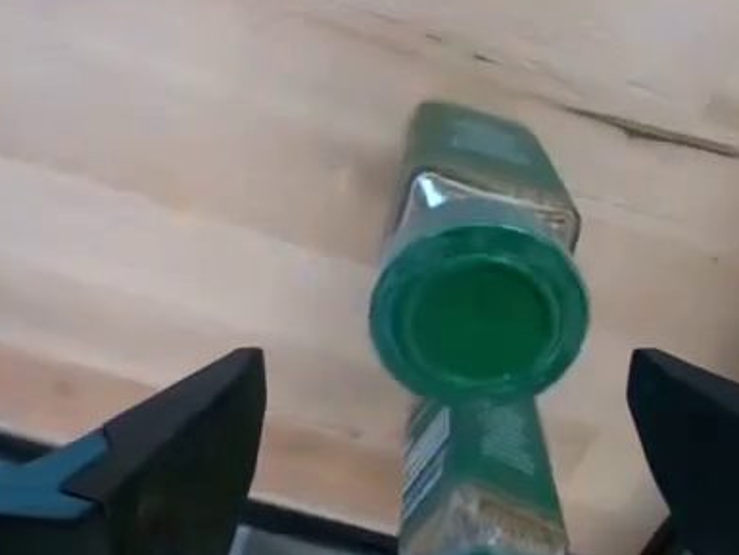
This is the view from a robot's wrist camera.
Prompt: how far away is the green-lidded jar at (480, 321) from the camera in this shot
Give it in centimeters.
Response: approx. 13 cm

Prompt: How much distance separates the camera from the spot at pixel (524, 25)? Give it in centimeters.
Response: approx. 20 cm

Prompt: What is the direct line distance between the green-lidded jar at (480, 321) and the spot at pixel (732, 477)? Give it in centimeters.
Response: approx. 6 cm

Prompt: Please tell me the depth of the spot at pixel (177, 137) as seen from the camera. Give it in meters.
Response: approx. 0.23 m

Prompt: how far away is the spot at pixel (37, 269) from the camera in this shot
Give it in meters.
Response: approx. 0.26 m

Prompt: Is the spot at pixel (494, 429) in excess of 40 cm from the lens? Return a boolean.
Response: false

